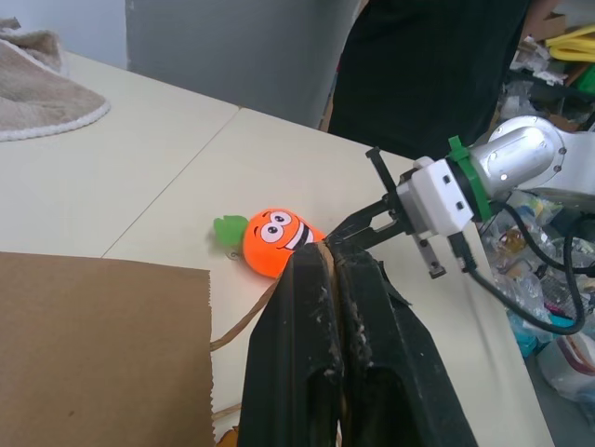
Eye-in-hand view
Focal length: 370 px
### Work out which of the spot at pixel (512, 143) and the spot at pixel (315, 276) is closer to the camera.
The spot at pixel (315, 276).

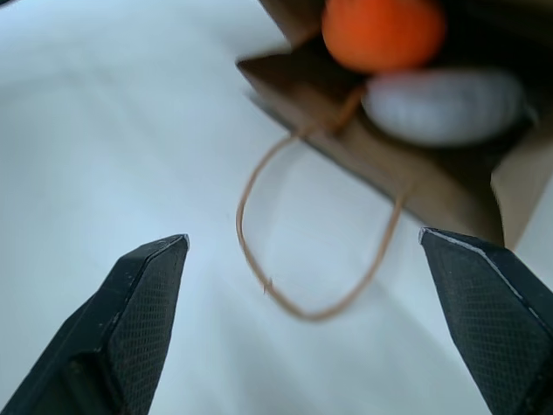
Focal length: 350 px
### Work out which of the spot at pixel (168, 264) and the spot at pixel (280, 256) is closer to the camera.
The spot at pixel (168, 264).

